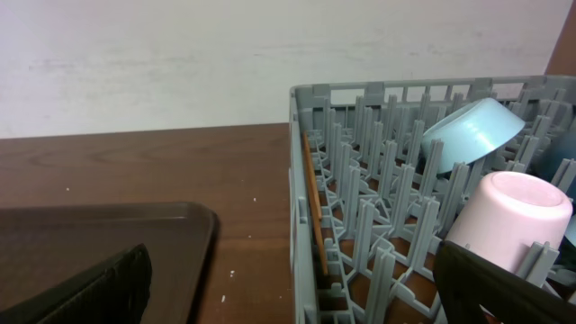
Input: How far does the hand need to go straight ahead to be even with the chopstick seen at [320, 248]?
Output: Roughly 6.2 inches.
Input: does the grey rack seen at [379, 188] fall within 20 inches of gripper tips
Reply YES or NO.
Output: YES.
Input: Say whether the chopstick seen at [320, 248] is left of the gripper. Reply YES or NO.
Output: NO.
